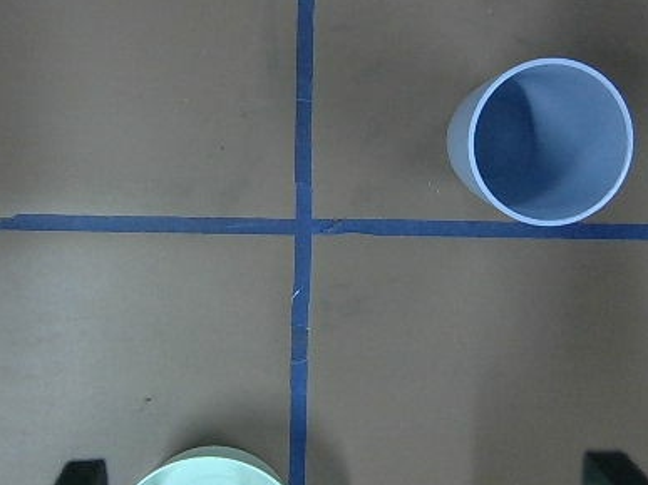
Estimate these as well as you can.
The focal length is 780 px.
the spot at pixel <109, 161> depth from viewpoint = 46.5 cm
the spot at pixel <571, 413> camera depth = 50.3 cm
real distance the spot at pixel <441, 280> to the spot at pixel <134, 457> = 22.1 cm
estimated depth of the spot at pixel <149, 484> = 48.3 cm
